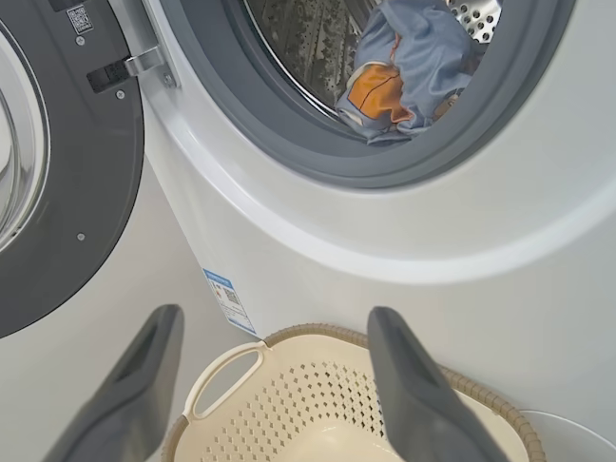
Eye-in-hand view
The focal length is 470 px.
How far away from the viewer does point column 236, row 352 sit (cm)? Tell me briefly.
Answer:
The distance between the lens and point column 236, row 352 is 46.9 cm.
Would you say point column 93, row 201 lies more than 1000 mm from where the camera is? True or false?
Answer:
False.
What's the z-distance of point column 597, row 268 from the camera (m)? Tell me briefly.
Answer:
The depth of point column 597, row 268 is 0.277 m.
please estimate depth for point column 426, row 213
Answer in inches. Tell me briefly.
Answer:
Seen from the camera, point column 426, row 213 lies at a depth of 14.2 in.
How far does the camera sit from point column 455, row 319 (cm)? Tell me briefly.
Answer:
Point column 455, row 319 appears at a camera distance of 37.4 cm.
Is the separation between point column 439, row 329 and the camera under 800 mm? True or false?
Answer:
True.
